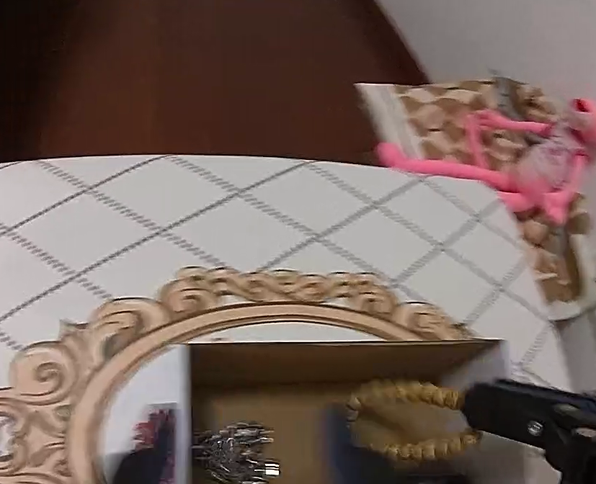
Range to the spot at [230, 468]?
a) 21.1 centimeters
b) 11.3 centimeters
a) 21.1 centimeters
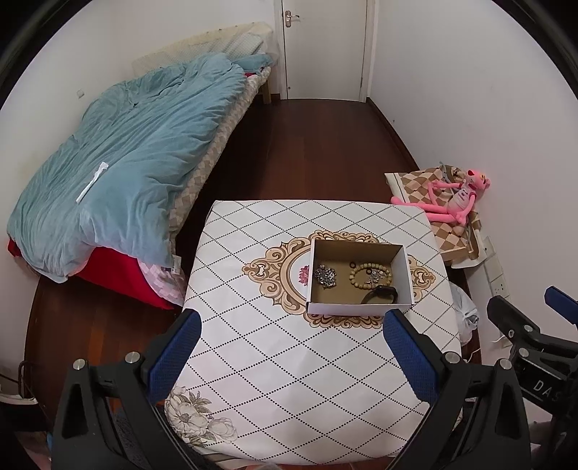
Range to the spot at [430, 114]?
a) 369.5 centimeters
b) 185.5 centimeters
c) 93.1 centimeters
c) 93.1 centimeters
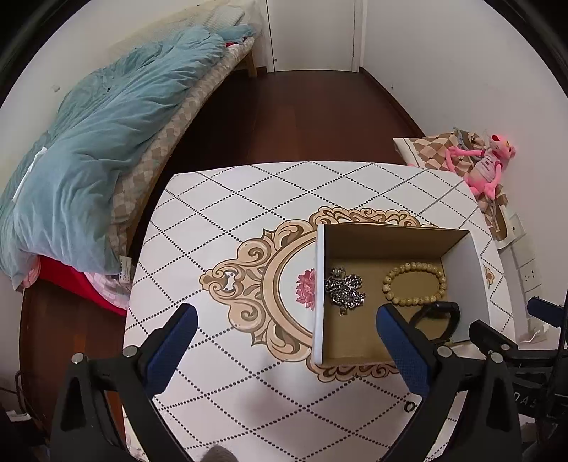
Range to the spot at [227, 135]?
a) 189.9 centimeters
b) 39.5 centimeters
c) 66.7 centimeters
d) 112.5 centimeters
d) 112.5 centimeters
